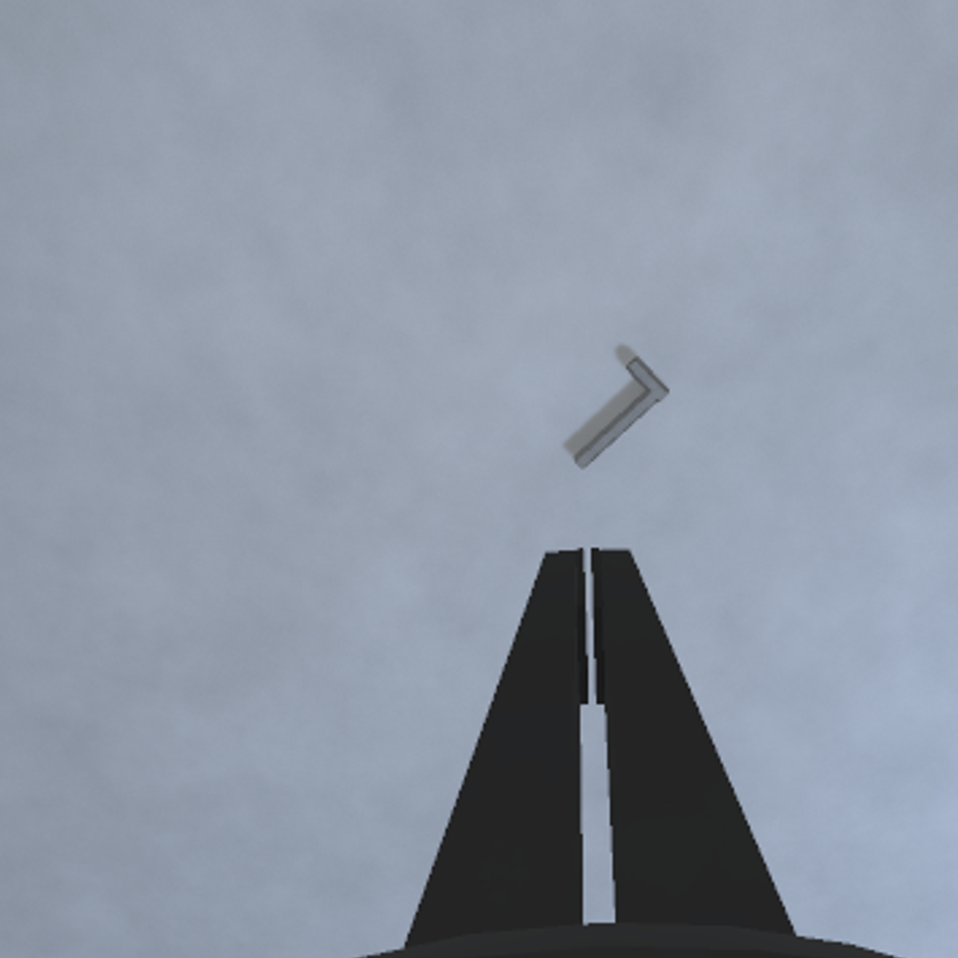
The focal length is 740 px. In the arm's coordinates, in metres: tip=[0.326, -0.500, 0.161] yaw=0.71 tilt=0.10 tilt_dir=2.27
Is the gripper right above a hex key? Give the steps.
Hex key: pixel (627, 416)
Spot straight below the gripper: (581, 363)
Offset right in the picture ≈ 0.019 m
Offset up in the picture ≈ -0.023 m
Picture right, in the arm's axes = (cos(yaw), sin(yaw)) = (cos(0.71), sin(0.71)) = (0.758, 0.652)
Picture up, in the arm's axes = (-sin(yaw), cos(yaw)) = (-0.652, 0.758)
Move = offset right × picture right + offset up × picture up = 0.019 × (0.758, 0.652) + (-0.023) × (-0.652, 0.758) = (0.029, -0.005) m
New position = tip + move = (0.326, -0.500) + (0.029, -0.005) = (0.355, -0.505) m
Length of the move = √(0.029² + (-0.005)²) = 0.029 m
Lined up (within 0.02 m)? 0.029 ≥ 0.02, so no
